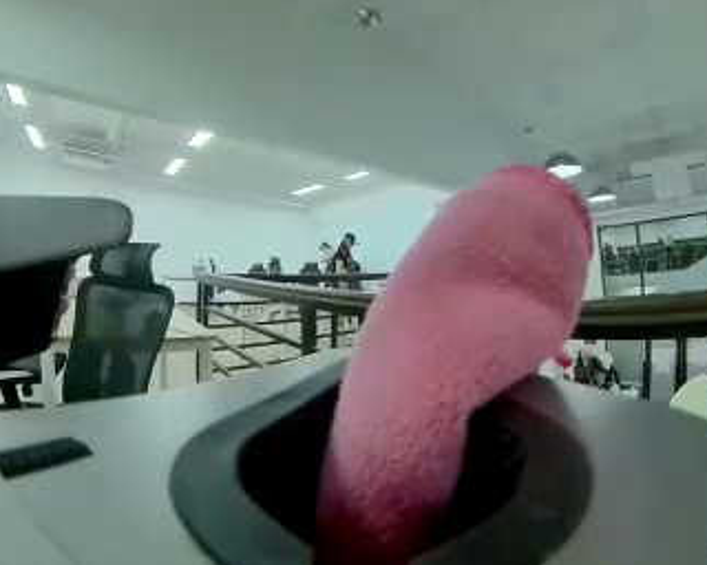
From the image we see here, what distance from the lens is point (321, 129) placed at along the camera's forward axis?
2965 mm

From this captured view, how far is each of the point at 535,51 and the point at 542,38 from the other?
230 mm

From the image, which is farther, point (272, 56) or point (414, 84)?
point (414, 84)

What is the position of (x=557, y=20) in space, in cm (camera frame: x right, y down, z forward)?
(216.5, -263.5, 237.3)

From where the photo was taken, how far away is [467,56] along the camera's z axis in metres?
3.171

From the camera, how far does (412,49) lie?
10.338 ft

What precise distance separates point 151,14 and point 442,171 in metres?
3.665

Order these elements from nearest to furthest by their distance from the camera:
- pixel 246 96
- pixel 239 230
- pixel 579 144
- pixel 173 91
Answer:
pixel 173 91 < pixel 246 96 < pixel 579 144 < pixel 239 230

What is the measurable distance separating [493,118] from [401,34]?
7.988 feet

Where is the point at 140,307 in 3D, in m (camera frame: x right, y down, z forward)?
(-0.733, 0.119, 1.102)

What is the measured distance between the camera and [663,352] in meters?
6.120

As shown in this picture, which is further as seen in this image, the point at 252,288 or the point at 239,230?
the point at 239,230

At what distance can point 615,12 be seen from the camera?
2.045m

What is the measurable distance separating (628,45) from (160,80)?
493.3 centimetres

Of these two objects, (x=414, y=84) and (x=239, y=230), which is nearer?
(x=414, y=84)

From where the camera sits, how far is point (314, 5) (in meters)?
2.488

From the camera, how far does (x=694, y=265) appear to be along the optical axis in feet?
16.446

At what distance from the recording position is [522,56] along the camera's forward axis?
3.037 m

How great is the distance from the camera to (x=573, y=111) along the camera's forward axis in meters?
4.046

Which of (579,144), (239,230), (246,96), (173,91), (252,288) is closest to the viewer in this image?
(252,288)

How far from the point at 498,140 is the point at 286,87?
3771mm

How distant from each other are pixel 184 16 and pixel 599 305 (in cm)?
315.1

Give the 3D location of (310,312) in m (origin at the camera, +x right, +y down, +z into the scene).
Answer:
(-0.173, 0.122, 1.383)
